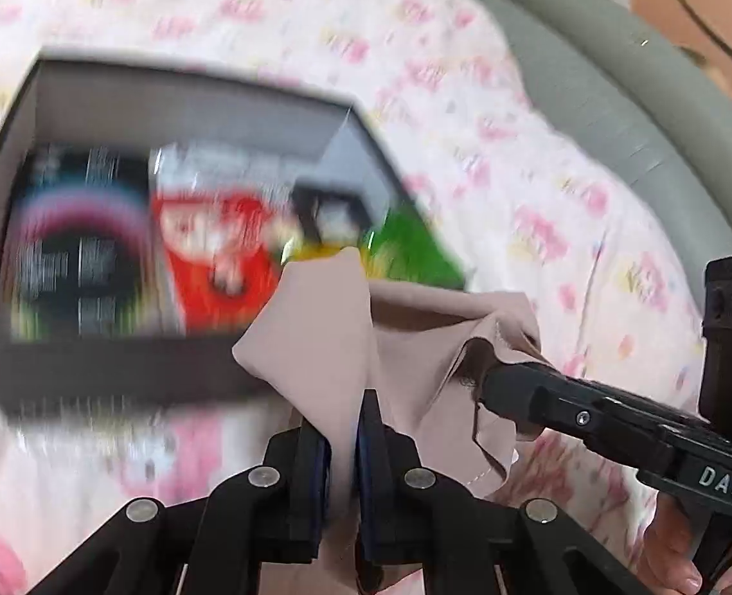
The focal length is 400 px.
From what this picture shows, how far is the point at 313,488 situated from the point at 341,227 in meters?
0.290

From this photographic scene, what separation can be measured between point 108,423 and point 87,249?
108mm

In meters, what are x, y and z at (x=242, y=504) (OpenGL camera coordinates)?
(-0.024, -0.041, -0.067)

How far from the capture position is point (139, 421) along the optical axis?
0.199m

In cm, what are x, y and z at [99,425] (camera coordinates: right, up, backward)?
(-15.3, -7.5, -18.2)

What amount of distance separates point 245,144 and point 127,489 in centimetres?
30.2

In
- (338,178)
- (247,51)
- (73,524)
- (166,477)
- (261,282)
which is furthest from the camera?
(247,51)

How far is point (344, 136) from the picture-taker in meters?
0.378

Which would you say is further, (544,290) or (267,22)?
(267,22)

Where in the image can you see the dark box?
(115,360)

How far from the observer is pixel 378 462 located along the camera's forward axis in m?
0.085

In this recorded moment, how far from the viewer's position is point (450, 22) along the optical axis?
2.352ft

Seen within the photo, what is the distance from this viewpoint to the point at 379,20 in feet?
2.151

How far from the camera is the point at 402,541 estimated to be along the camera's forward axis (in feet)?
0.211

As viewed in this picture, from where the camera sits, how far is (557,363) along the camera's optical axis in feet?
1.259

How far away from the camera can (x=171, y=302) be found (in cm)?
21.9

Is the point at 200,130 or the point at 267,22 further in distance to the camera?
the point at 267,22

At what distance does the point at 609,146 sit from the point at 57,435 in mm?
989
